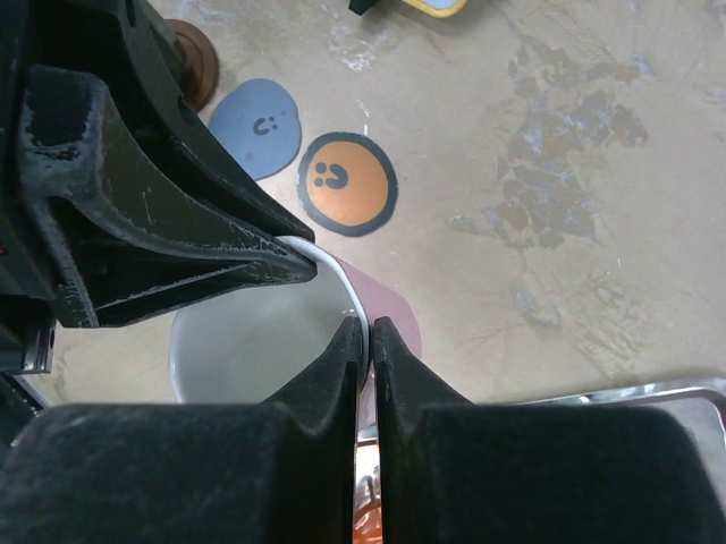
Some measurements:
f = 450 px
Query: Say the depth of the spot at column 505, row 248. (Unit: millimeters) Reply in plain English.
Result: About 367 millimetres.
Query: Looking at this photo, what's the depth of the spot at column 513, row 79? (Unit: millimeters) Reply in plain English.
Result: It's 366 millimetres away.
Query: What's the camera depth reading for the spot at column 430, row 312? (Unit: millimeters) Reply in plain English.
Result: Close to 374 millimetres.
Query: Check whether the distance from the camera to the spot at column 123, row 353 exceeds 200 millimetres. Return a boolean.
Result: true
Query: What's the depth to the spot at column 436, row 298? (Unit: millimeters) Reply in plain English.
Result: 373 millimetres from the camera.
